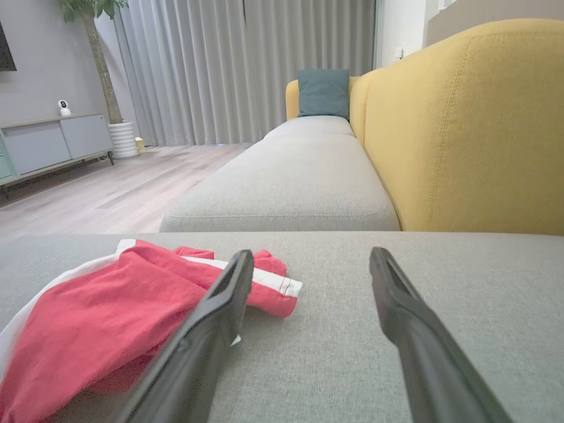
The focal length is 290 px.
Point (445, 129) or point (25, 118): which one is farther away from the camera? Tell me briefly.
That's point (25, 118).
Could you figure out which of point (96, 70) and point (214, 207) is farther away? Tell me briefly.
The farther one is point (96, 70).
Would point (524, 372) be farther from the viewpoint than point (306, 258)? Return a boolean.
false
camera to point (445, 369) distance pls
Give it in inches. Tell me briefly.
Approximately 2 inches.
How much is the distance from point (524, 372) to point (214, 207)? Give it in inches. Tell me briefly.
The distance is about 24 inches.
